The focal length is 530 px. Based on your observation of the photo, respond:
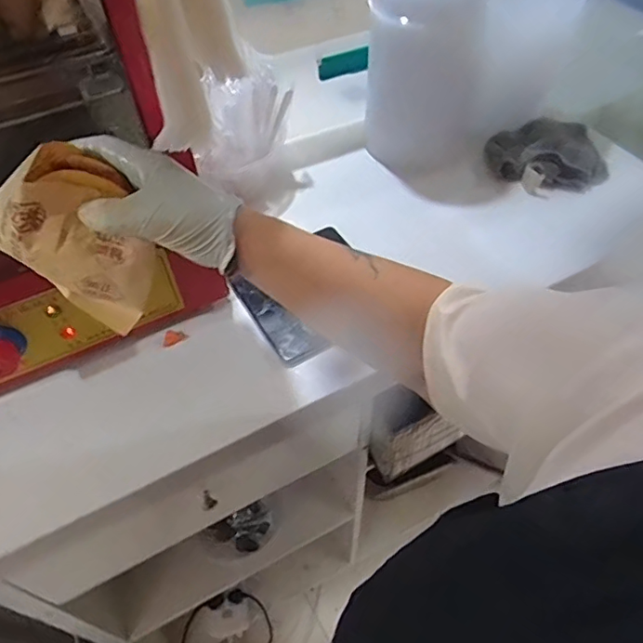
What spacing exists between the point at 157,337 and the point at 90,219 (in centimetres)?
22.8

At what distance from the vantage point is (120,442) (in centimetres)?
55.3

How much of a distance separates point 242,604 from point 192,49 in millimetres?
1156

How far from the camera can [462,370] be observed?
391mm

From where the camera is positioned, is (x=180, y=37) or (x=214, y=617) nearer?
(x=180, y=37)

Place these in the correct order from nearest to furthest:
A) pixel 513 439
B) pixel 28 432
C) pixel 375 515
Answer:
pixel 513 439 < pixel 28 432 < pixel 375 515

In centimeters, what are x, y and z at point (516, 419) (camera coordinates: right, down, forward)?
(13.6, 6.8, 38.0)

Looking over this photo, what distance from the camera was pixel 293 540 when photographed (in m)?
0.986

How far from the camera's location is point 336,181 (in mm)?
705

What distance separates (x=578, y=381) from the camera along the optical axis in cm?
36.0

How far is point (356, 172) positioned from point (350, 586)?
2.941ft

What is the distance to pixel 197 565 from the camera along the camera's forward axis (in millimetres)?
958

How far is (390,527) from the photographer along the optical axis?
3.022ft

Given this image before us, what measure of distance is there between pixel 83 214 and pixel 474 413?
0.313 meters

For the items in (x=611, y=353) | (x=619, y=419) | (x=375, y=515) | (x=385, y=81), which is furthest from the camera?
(x=375, y=515)

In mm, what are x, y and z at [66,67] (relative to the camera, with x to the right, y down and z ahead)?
(-246, -245, 496)

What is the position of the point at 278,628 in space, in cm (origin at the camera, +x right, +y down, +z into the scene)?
(-9.5, 66.9, 119.5)

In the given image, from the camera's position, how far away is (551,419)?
36.9 centimetres

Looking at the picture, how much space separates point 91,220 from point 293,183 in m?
0.383

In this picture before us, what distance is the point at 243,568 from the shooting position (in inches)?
39.08

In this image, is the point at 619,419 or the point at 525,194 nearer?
the point at 619,419

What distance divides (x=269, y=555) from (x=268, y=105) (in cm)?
77.1

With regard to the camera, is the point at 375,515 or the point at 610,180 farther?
the point at 375,515
